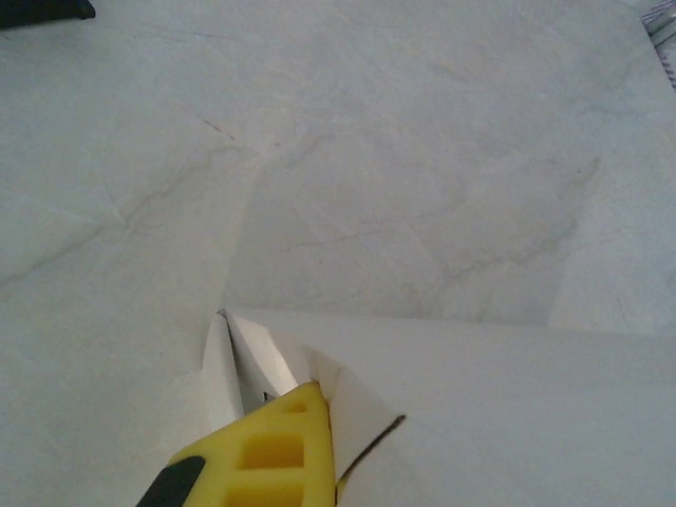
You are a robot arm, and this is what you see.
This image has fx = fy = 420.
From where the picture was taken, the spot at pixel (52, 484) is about 13.8 centimetres away.
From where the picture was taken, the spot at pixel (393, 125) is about 26.9 centimetres away.
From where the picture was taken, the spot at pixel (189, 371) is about 16.8 centimetres away.
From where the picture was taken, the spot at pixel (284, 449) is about 7.1 centimetres away.
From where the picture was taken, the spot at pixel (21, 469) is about 13.6 centimetres away.
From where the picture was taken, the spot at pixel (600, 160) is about 37.9 centimetres away.
